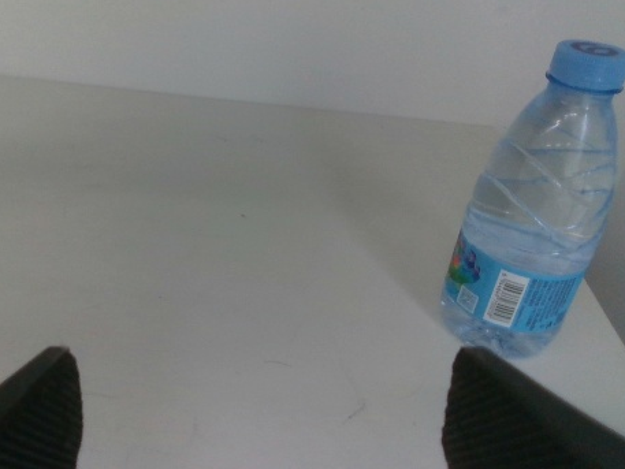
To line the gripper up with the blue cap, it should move 14.5 cm to the right and 4.1 cm up.
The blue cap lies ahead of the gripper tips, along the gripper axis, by 17.5 cm.
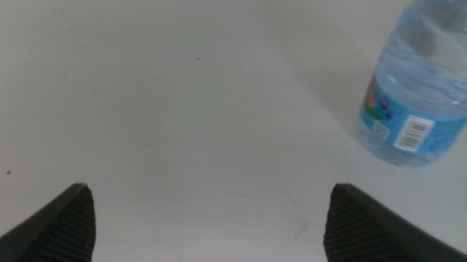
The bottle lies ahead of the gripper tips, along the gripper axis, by 12.9 cm.
